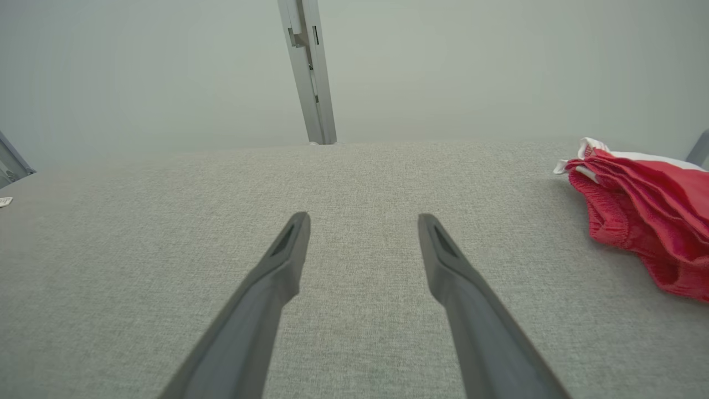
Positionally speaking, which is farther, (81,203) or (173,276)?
(81,203)

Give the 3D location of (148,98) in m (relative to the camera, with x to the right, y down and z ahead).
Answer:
(-0.533, -0.257, 0.695)

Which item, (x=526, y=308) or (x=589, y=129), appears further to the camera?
(x=589, y=129)

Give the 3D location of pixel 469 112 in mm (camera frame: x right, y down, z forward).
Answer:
(275, -203, 646)

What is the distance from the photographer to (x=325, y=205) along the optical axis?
27.4 cm

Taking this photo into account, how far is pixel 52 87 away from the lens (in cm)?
69.5

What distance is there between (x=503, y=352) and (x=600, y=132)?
2.708 feet

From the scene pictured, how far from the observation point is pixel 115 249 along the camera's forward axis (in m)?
0.25

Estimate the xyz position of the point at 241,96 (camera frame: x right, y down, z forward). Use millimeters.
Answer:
(-276, -250, 672)

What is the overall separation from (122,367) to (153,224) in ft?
0.49

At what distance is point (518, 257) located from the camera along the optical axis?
20.8 cm

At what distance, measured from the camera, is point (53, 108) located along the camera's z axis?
73.0 centimetres

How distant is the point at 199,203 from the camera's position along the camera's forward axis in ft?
0.98

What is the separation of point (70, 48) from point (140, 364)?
0.87 metres

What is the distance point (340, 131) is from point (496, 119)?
37.8 cm

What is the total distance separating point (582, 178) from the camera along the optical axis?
236 mm

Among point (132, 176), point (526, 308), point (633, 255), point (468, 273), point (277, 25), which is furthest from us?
point (277, 25)

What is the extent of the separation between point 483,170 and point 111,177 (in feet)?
1.65

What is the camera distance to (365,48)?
58.7 cm

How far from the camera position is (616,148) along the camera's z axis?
34.2 cm

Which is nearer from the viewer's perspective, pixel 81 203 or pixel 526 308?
pixel 526 308

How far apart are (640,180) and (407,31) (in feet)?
1.70

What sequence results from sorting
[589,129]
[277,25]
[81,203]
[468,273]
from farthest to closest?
[589,129] → [277,25] → [81,203] → [468,273]
